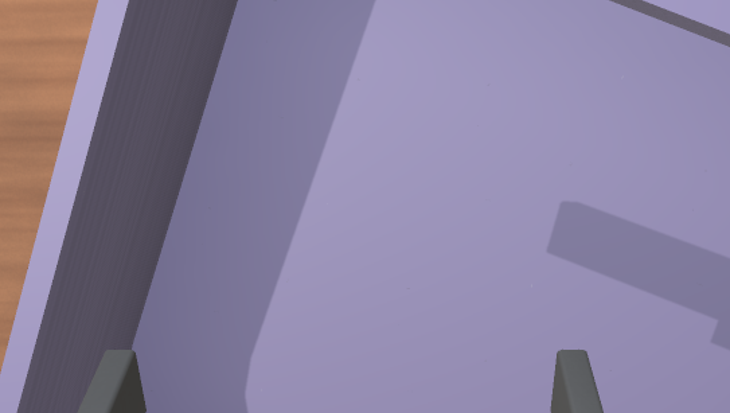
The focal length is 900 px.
Straight-line distance, the spot at pixel (x=147, y=254) to the bin located at (x=481, y=213): 10.3 centimeters.
The image puts the spot at pixel (x=512, y=27) at a depth of 25.6 centimeters.
The 3D distance between the spot at pixel (x=512, y=27) and the spot at pixel (x=346, y=327) comes to 10.6 centimeters.
The bin located at (x=481, y=213) lies at roughly 26.9 centimeters from the camera.
The spot at pixel (x=520, y=269) lies at roughly 27.0 centimeters from the camera.
The range from the camera to the spot at pixel (x=147, y=254) is 27.9 centimeters.
